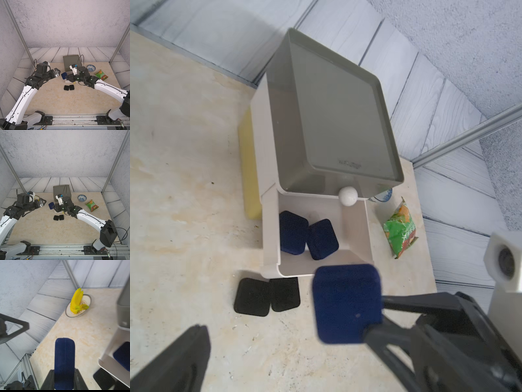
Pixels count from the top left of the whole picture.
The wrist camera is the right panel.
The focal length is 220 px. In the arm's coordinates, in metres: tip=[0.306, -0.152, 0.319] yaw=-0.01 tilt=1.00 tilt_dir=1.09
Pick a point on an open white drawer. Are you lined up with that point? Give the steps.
Open white drawer: at (357, 234)
Where the gripper would land, going straight down: (186, 309)
Error right in the picture ≈ 0.256 m
Error up in the picture ≈ 0.118 m
Picture right, in the arm's axes = (cos(yaw), sin(yaw)) = (cos(-0.01), sin(-0.01)) = (1.000, -0.010)
Picture up, in the arm's axes = (-sin(yaw), cos(yaw)) = (0.010, 1.000)
Move = error right · picture right + error up · picture up = 0.256 · (1.000, -0.010) + 0.118 · (0.010, 1.000) = (0.257, 0.115) m
Target = tip + move = (0.306, -0.152) + (0.257, 0.115) = (0.563, -0.037) m
Distance to move = √(0.257² + 0.115²) = 0.282 m
Lined up (within 0.02 m)? 0.282 ≥ 0.02, so no
